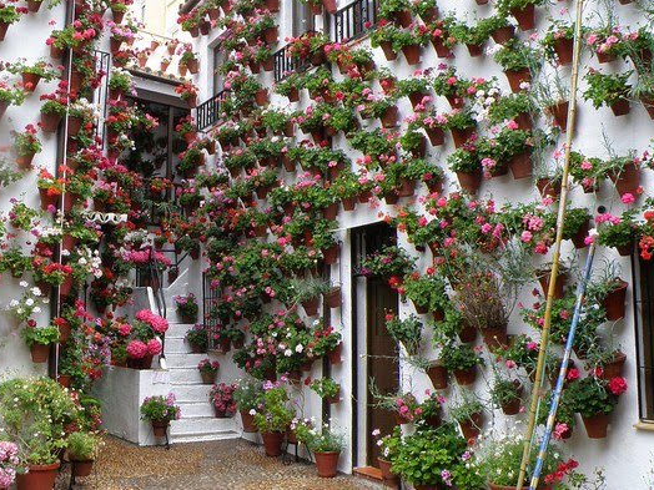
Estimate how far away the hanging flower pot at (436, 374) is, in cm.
738.1
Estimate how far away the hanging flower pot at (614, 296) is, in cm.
594.1
